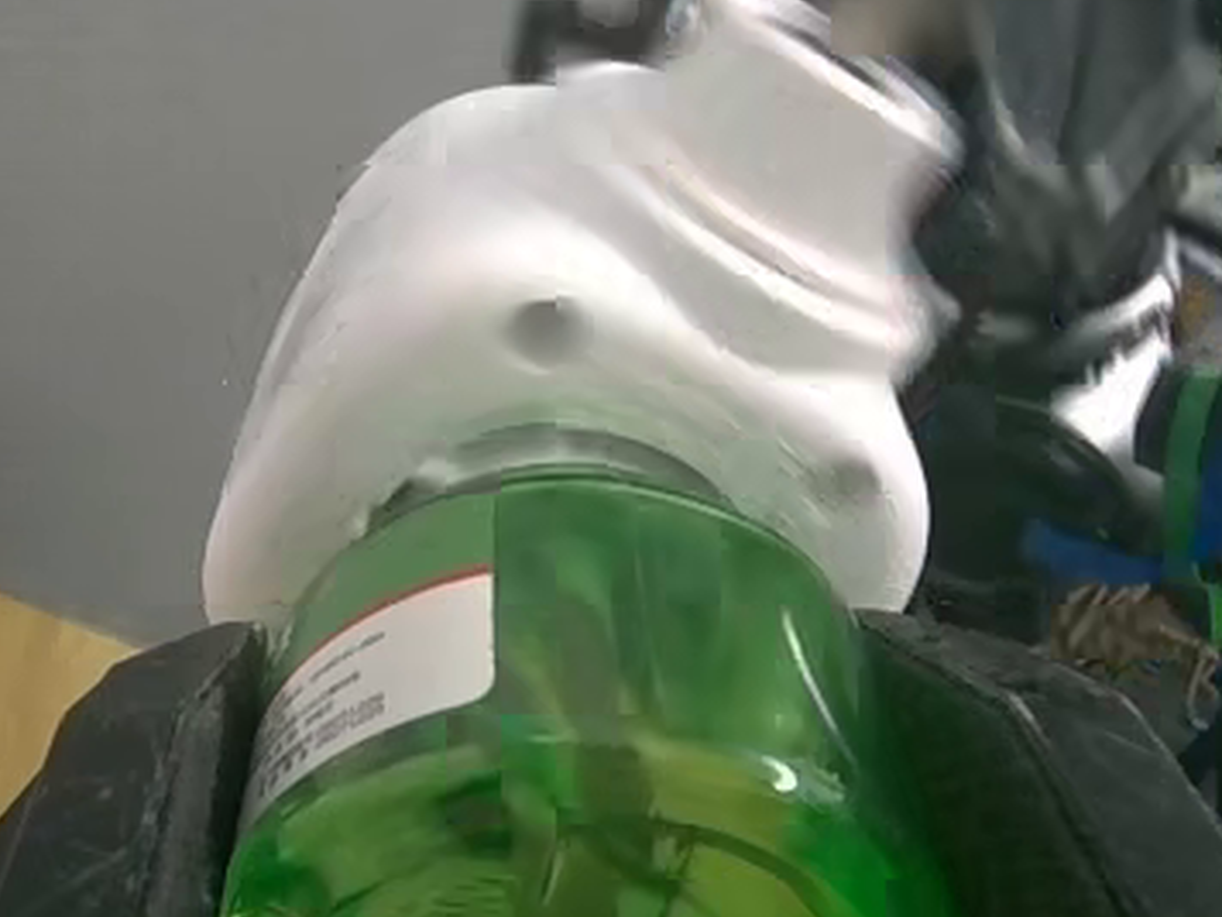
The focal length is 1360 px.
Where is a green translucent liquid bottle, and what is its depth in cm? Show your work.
Position in the image: (588, 843)
Endpoints: (241, 829), (907, 829)
Apparent span = 907 − 241 = 666 px
Actual span ≈ 3.7 cm
Depth = focal length × actual span / apparent span = 1360 × 3.7 / 666 = 7.6 cm
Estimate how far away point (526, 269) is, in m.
0.101
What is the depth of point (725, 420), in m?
0.101
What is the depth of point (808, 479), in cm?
10.3
